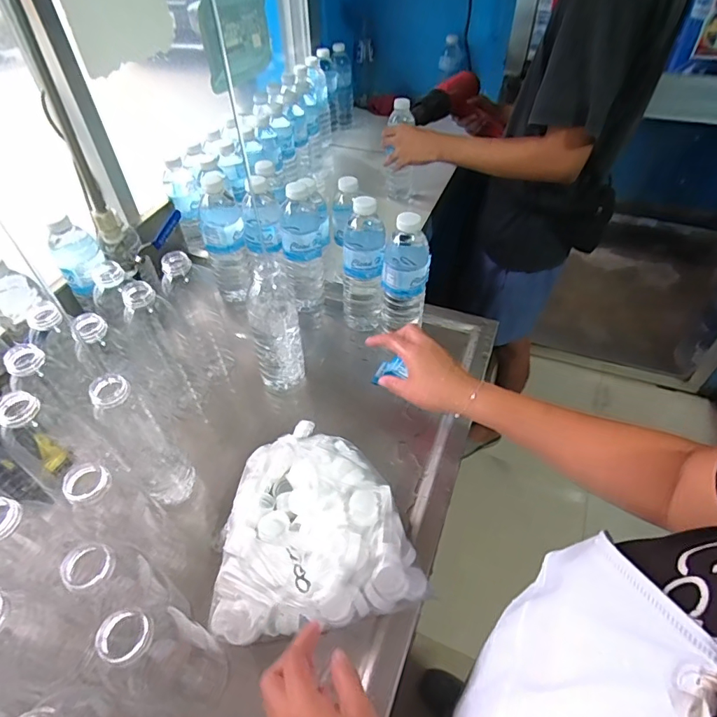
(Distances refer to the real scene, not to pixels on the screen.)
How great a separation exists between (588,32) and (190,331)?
80.4 cm

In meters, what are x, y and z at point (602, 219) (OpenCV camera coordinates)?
(0.526, -0.299, 1.001)

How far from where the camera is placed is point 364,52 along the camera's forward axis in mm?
1323

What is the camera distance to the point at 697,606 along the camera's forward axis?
22.1 centimetres

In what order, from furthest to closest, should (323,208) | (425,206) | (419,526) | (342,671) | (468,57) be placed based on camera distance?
(468,57) → (425,206) → (323,208) → (419,526) → (342,671)

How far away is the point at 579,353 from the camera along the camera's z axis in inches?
70.43

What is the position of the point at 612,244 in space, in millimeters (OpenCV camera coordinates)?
(1238, -555, 2265)

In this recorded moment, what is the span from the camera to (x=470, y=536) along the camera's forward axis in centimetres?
146.9

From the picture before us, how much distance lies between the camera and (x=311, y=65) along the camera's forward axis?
1.139 m

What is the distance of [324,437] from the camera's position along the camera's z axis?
1.898 ft

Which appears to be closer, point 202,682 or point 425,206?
point 202,682

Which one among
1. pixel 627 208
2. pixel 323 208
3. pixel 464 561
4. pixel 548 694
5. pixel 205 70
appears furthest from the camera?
pixel 627 208

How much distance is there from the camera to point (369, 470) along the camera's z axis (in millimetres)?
550

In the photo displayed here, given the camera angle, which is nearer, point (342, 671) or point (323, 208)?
point (342, 671)

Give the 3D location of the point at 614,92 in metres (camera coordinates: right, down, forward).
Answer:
(0.477, -0.497, 0.866)

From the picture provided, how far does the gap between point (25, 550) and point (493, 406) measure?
480 millimetres

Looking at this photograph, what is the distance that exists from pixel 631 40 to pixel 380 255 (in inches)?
25.51

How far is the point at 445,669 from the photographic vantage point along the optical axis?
1185 mm

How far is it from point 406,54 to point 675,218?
5.174 feet

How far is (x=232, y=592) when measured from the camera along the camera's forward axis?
1.535 feet

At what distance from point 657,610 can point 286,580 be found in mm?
303

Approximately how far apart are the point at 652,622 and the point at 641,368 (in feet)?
5.741

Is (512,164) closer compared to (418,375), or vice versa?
(418,375)
